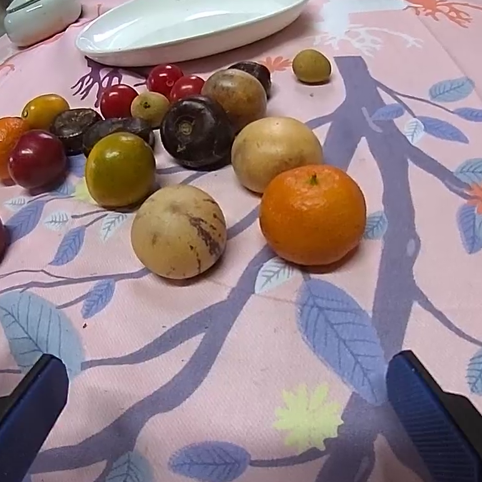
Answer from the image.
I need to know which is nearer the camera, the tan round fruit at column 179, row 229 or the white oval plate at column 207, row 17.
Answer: The tan round fruit, it seems.
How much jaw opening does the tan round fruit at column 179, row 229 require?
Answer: Best guess: 3.8 cm.
